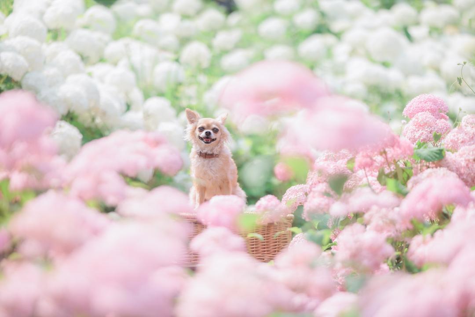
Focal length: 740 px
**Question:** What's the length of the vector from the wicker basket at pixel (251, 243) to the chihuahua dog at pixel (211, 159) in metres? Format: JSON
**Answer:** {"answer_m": 0.35}

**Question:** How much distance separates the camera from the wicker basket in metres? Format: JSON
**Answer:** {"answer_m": 2.13}

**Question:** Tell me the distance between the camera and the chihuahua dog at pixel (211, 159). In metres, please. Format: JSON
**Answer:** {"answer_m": 2.36}

